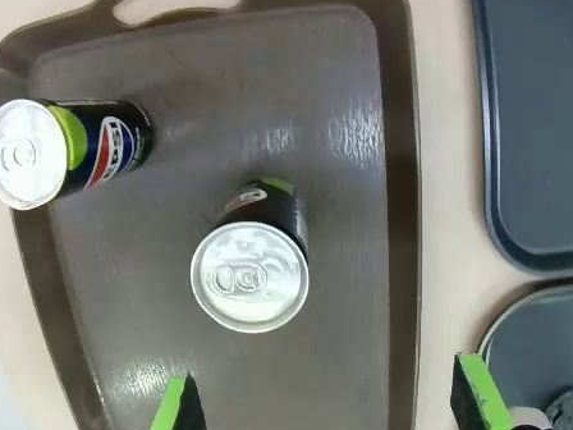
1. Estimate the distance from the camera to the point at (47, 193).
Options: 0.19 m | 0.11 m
0.19 m
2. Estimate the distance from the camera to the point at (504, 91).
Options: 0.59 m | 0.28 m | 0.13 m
0.28 m
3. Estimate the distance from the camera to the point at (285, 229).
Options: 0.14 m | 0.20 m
0.20 m
